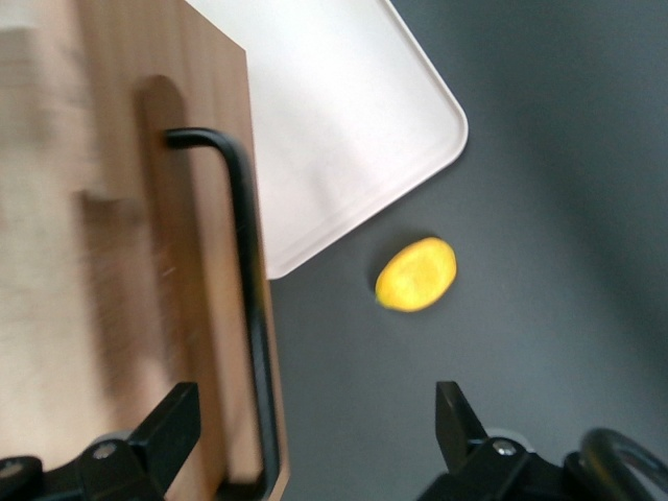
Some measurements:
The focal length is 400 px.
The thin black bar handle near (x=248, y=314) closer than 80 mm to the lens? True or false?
False.
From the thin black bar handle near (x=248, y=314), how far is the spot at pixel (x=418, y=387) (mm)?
319 mm.
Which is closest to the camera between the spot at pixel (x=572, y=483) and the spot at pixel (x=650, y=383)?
The spot at pixel (x=572, y=483).
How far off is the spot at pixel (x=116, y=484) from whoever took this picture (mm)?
80 mm.
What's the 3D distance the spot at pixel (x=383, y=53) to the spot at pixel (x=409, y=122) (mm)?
70 mm.
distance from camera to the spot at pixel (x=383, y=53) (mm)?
384 mm.
